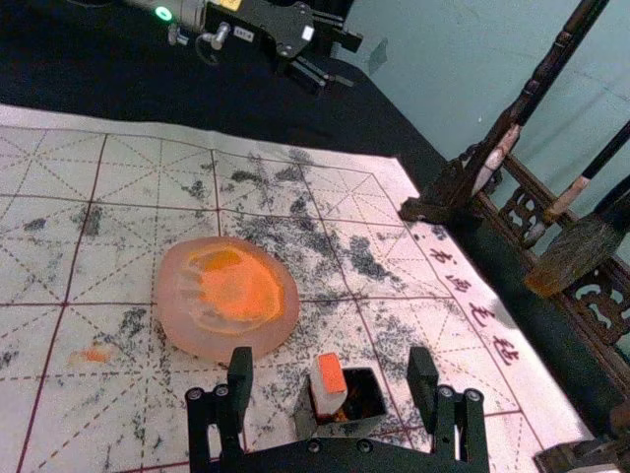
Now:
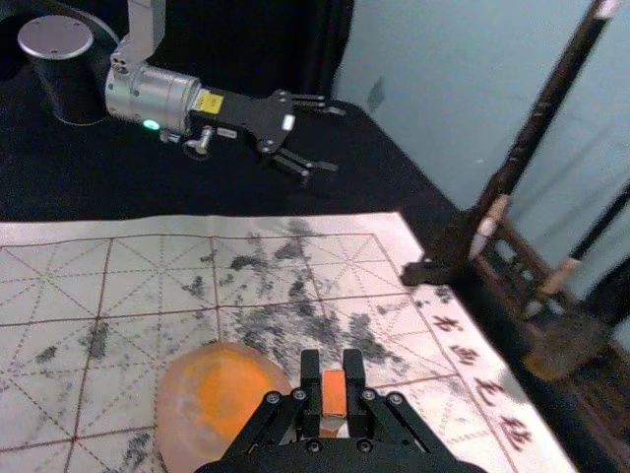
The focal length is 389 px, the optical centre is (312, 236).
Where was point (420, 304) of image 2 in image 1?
[417, 238]
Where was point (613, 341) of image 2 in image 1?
[615, 254]
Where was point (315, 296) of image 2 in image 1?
[316, 215]
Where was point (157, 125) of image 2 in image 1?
[169, 15]
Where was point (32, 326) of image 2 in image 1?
[19, 198]
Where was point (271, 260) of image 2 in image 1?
[272, 179]
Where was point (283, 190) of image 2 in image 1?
[285, 123]
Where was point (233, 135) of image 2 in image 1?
[250, 37]
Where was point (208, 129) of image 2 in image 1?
[225, 25]
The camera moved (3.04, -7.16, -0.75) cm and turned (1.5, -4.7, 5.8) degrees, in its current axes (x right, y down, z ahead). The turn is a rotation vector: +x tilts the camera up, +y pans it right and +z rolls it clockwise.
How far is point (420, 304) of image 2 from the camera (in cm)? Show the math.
Same point in image 1: (417, 238)
Lens distortion: small
Without the rotation = (417, 238) rotated by (-1.5, 4.7, -5.8) degrees = (452, 236)
Parallax in y = 236 - 304 = -68 px
Pixels from centre = 236 - 236 = 0 px
Depth = (focal length · move down - pixels from centre · move ahead) / parallax = (389 · (-7.16) - 0 · (-0.75)) / (-68) = (-2785.24 - 0) / (-68) = -2785.24 / (-68) = 41.0 cm
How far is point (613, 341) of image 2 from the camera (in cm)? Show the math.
Same point in image 1: (615, 254)
Lens distortion: small
Without the rotation = (615, 254) rotated by (-1.5, 4.7, -5.8) degrees = (671, 231)
Parallax in y = 231 - 341 = -110 px
Pixels from centre = 231 - 236 = -5 px
Depth = (focal length · move down - pixels from centre · move ahead) / parallax = (389 · (-7.16) - (-5) · (-0.75)) / (-110) = (-2785.24 - 3.75) / (-110) = -2788.99 / (-110) = 25.4 cm
